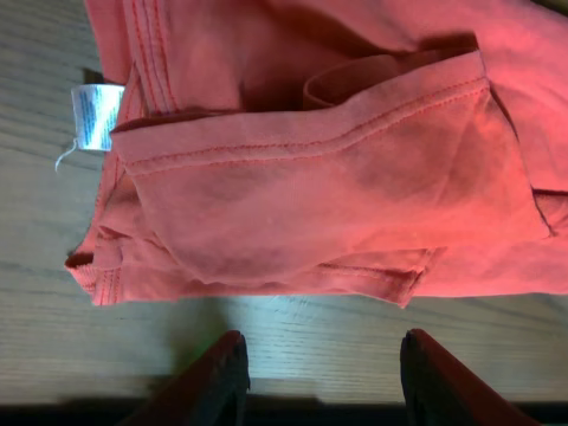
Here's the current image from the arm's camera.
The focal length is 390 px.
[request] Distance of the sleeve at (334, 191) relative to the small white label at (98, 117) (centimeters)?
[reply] Approx. 11.4 cm
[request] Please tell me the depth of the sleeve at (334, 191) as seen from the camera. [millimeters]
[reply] Approx. 182 mm
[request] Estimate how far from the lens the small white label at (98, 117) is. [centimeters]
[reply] Approx. 18.6 cm
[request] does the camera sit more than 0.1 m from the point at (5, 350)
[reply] Yep
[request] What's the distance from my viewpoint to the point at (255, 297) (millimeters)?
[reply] Approx. 261 mm
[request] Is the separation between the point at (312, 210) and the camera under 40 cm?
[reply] Yep
